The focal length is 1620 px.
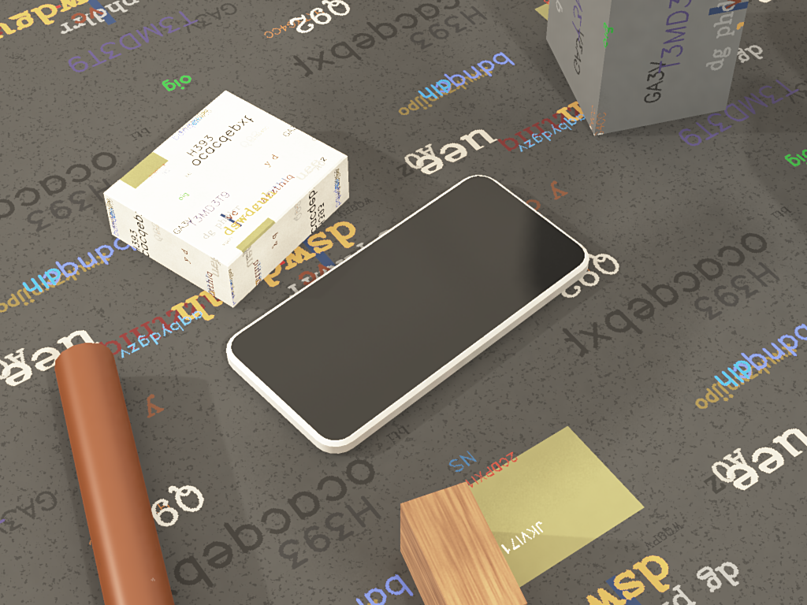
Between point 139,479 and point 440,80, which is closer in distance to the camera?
point 139,479

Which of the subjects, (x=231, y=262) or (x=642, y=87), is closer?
(x=231, y=262)

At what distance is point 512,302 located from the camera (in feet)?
2.321

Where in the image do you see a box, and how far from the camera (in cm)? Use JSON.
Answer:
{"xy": [228, 197], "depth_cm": 71.9}

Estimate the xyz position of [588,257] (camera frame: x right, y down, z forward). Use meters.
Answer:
(0.083, -0.020, 0.726)

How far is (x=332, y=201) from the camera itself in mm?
746

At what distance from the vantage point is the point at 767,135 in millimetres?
786

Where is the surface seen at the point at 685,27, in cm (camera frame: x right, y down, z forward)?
(13.0, -12.7, 74.5)

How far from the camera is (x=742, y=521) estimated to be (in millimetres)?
646

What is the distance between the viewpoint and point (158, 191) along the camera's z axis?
72.1 cm

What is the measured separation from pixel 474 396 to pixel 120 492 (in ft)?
0.509

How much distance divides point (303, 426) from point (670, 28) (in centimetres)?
25.3

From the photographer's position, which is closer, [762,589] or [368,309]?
[762,589]

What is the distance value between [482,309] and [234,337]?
0.355ft

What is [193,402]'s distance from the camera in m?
0.683

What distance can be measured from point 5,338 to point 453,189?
21.3 cm

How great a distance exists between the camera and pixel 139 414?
2.228 feet

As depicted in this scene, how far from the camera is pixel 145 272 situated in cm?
73.0
